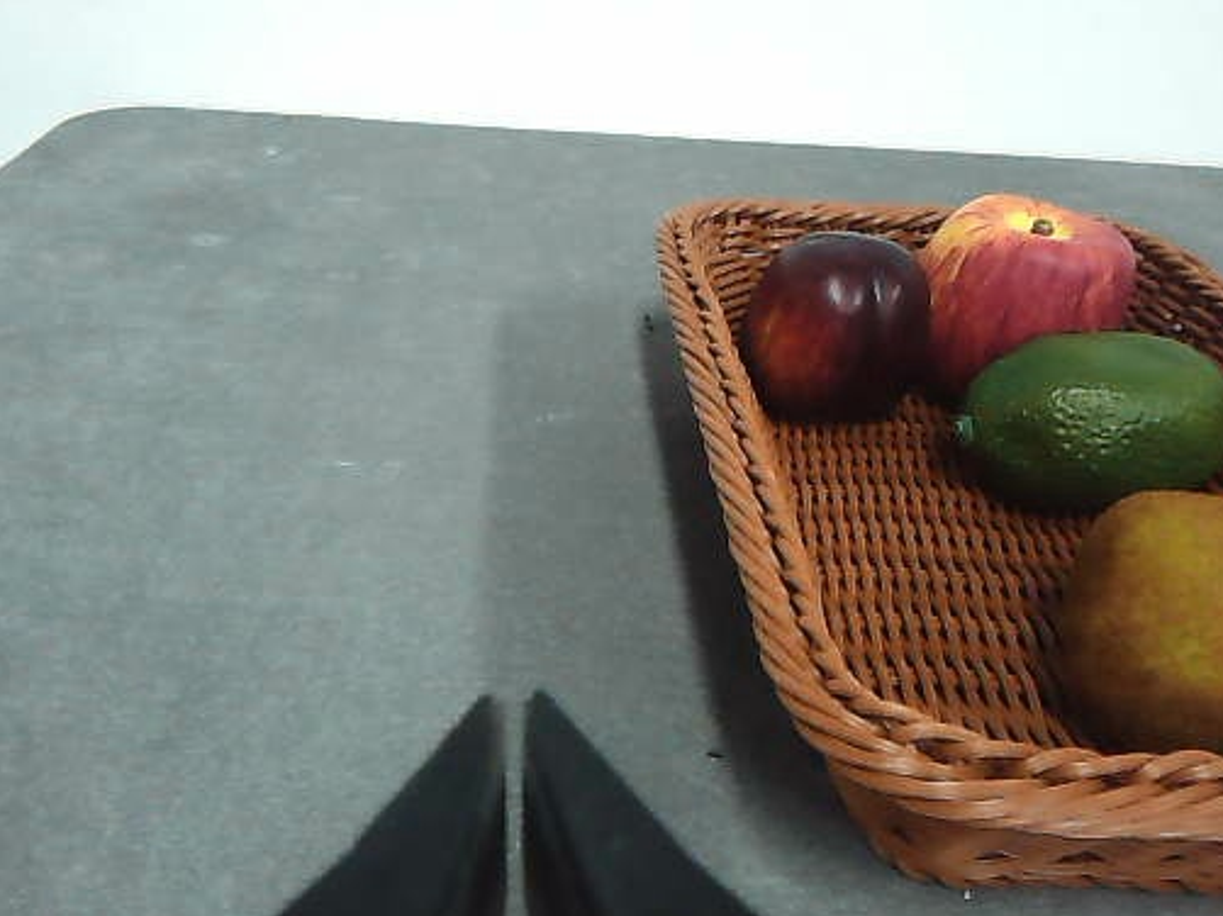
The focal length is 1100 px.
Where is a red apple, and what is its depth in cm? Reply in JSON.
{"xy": [1019, 266], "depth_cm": 36.3}
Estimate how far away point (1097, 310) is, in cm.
36.1
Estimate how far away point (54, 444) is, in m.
0.372
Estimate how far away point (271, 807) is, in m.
0.252
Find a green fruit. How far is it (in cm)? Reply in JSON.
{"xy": [1078, 422], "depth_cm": 32.3}
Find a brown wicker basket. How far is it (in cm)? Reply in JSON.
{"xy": [900, 593], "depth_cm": 31.3}
